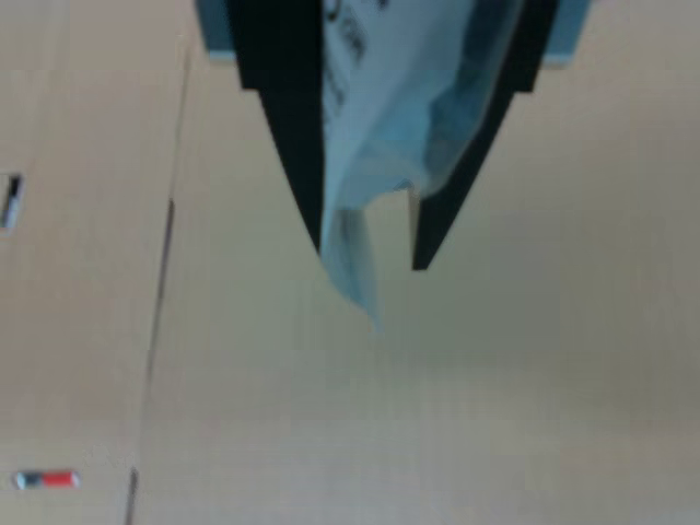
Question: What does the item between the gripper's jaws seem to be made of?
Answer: It seems to be made of thin, flexible plastic.

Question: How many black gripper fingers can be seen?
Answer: Two black gripper fingers can be seen.

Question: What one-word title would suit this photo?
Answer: Grasp

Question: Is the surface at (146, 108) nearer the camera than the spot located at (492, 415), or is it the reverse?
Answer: the spot located at (492, 415)

